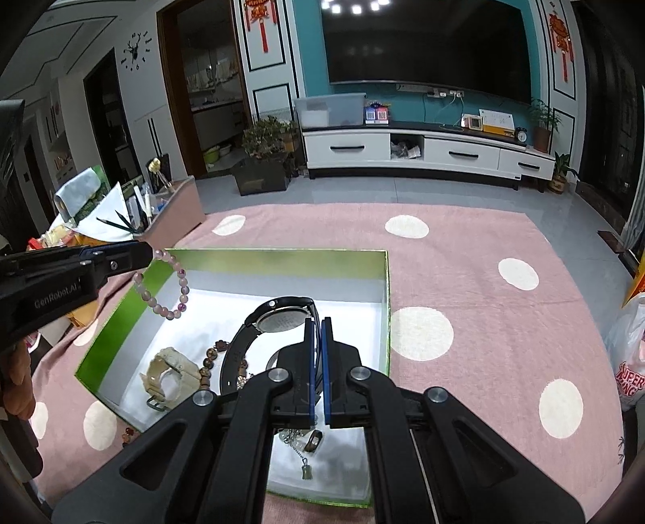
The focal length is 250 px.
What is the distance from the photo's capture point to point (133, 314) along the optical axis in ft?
0.74

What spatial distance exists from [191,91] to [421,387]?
4.32m

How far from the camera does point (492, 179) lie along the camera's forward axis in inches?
57.52

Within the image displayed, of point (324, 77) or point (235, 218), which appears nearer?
point (235, 218)

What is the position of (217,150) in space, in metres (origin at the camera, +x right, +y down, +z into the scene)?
(-1.357, -1.497, 2.890)

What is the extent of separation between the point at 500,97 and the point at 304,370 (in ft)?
7.49

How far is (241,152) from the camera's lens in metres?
3.12

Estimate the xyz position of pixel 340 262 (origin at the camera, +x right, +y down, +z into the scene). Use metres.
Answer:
(0.021, 0.001, 0.239)

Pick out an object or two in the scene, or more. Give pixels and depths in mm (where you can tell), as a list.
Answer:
- black watch [277, 318]: 126 mm
- cream watch [171, 375]: 214 mm
- brown bead bracelet [209, 362]
- ring [313, 438]

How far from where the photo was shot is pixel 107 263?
108 millimetres

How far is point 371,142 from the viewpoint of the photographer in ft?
4.99

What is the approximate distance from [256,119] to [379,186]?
1.19 metres

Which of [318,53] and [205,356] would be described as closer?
[205,356]

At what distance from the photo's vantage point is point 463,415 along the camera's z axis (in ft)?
0.18

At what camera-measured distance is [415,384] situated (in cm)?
18.9

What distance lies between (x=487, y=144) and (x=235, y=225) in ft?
5.78

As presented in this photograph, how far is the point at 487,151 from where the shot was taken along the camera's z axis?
1.33 meters

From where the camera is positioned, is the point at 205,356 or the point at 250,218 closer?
the point at 205,356
